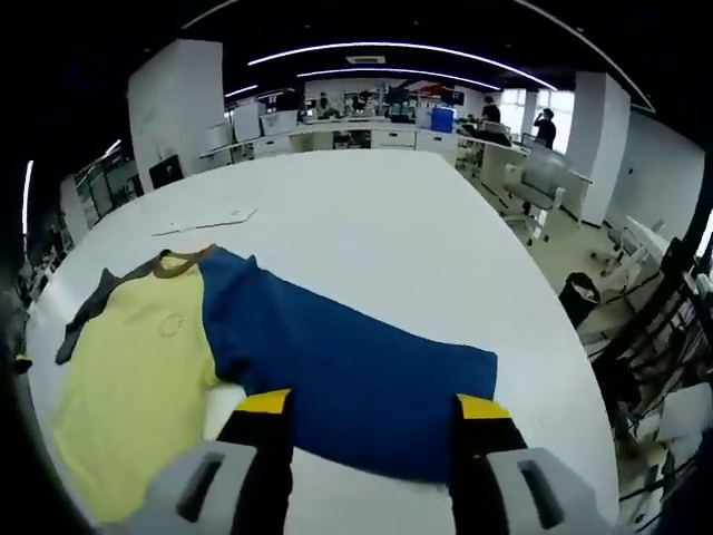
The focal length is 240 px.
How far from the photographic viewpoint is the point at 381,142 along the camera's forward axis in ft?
5.90

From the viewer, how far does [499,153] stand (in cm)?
222.0

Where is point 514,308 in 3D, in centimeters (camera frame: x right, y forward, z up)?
(15.0, 20.6, -2.1)

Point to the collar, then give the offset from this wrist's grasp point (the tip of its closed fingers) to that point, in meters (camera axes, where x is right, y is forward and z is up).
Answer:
(174, 263), offset (-0.298, 0.135, 0.091)

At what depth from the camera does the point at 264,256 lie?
0.896 feet

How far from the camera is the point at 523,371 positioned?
0.15m

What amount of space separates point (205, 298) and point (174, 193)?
0.80m

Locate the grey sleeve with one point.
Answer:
[95, 301]

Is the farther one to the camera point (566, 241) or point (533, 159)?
point (566, 241)

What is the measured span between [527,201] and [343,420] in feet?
7.17

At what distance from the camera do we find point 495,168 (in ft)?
7.96

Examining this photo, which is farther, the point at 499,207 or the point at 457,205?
the point at 499,207

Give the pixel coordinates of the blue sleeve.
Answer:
[357, 373]

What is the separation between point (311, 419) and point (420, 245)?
0.23m

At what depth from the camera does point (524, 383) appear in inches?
5.77

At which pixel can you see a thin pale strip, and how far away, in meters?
[210,227], 0.351 meters

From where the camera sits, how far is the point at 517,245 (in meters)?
0.29

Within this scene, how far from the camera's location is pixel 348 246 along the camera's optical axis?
284mm

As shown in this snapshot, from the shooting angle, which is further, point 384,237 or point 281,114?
point 281,114

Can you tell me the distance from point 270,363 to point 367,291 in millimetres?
112

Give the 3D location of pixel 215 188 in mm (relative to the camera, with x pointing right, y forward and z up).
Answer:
(-446, 543, 290)
